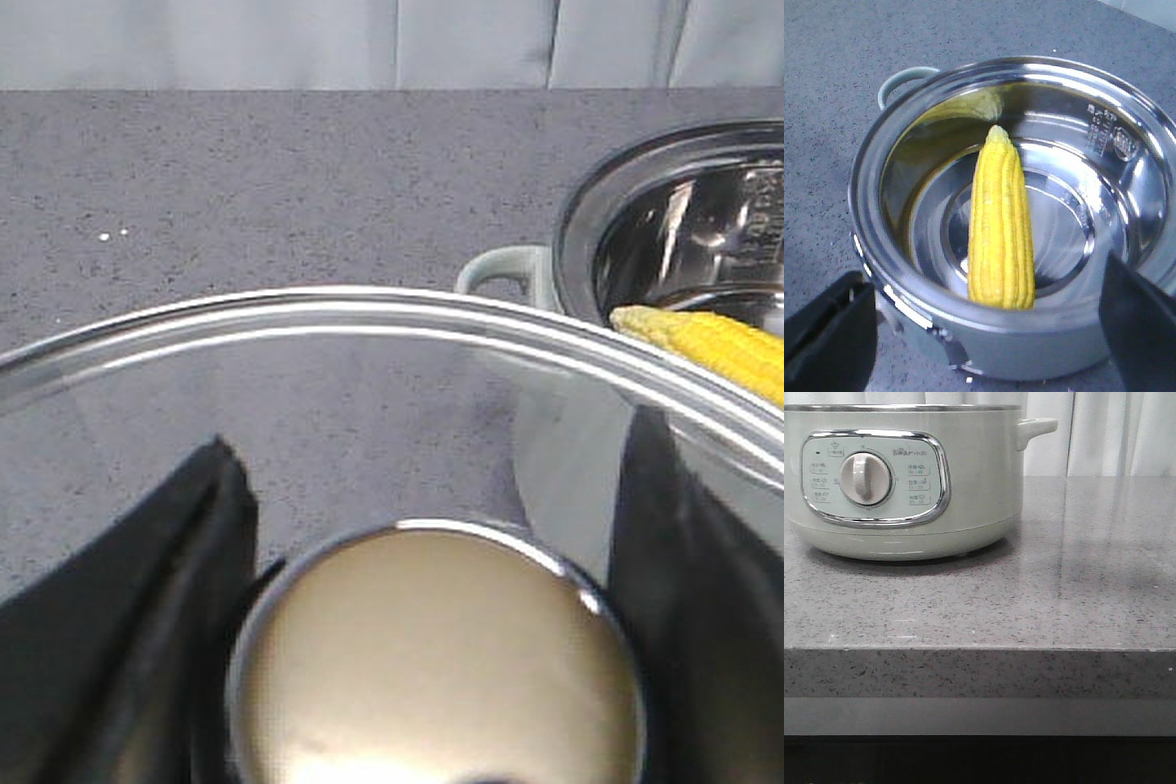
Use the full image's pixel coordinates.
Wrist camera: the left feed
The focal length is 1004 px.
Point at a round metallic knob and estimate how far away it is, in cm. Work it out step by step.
Location: (435, 684)
Edges: (229, 677), (639, 677)
Span in pixels = 639 - 229 = 410 px
Physical span ≈ 3.9 cm
Distance = focal length * physical span / span in pixels = 1004 * 3.9 / 410 = 9.6 cm
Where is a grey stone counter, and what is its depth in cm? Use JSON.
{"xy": [105, 177], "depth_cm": 64.5}
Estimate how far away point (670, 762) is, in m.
0.099
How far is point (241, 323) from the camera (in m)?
0.197
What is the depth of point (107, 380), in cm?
18.6
